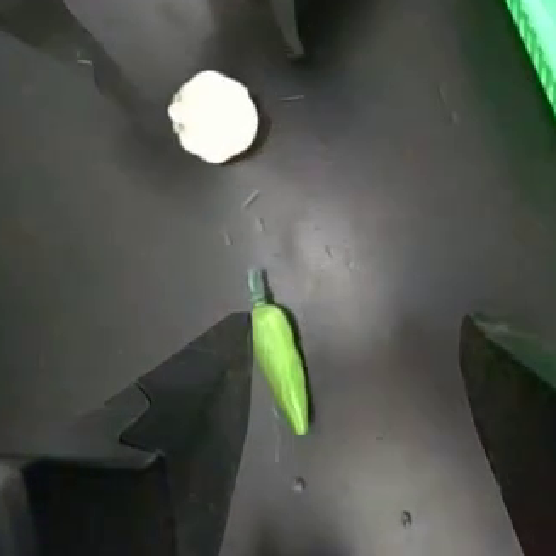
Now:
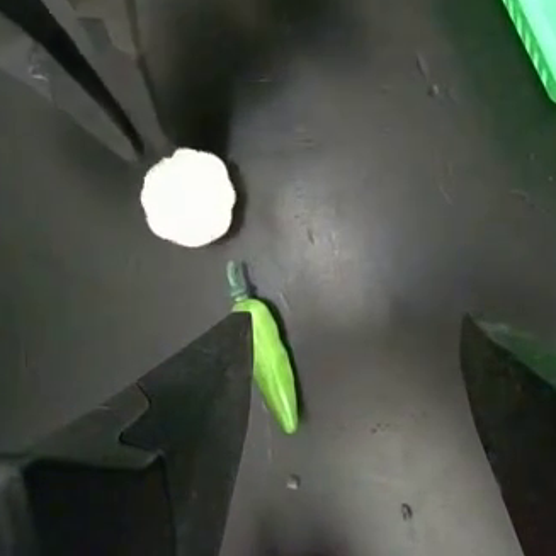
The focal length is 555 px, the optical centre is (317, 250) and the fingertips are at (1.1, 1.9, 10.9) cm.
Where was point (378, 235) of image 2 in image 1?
[392, 251]
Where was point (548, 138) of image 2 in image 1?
out of view
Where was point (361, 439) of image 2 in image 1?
[365, 445]
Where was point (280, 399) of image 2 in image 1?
[292, 404]
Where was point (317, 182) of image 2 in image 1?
[336, 198]
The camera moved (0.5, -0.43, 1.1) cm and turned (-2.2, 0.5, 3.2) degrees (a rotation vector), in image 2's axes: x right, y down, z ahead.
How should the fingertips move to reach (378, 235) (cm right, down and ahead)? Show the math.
Same point in image 1: (392, 251)
Lens distortion: small
Corrected for the turn = (392, 251) rotated by (2.2, -0.5, -3.2) degrees = (386, 226)
Shift in y = 226 - 235 = -9 px, too small to triangulate
Depth ≈ 21.7 cm
Right of the camera = (x - centre x) * depth / focal length = (378 - 317) * 21.7 / 555 = 2.4 cm
Down from the camera = (y - centre y) * depth / focal length = (235 - 250) * 21.7 / 555 = -0.6 cm
Offset = (right, down, depth) - fingertips = (2.4, -0.6, 21.7) - (1.1, 1.9, 10.9) = (1.3, -2.5, 10.8) cm
Between the fingers? no
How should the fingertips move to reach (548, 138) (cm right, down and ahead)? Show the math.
Same point in image 1: out of view, so can't triangulate
Depth ≈ 20.7 cm
Right of the camera = (x - centre x) * depth / focal length = (548 - 317) * 20.7 / 555 = 8.6 cm
Down from the camera = (y - centre y) * depth / focal length = (138 - 250) * 20.7 / 555 = -4.2 cm
Offset = (right, down, depth) - fingertips = (8.6, -4.2, 20.7) - (1.1, 1.9, 10.9) = (7.5, -6.1, 9.8) cm
Between the fingers? no
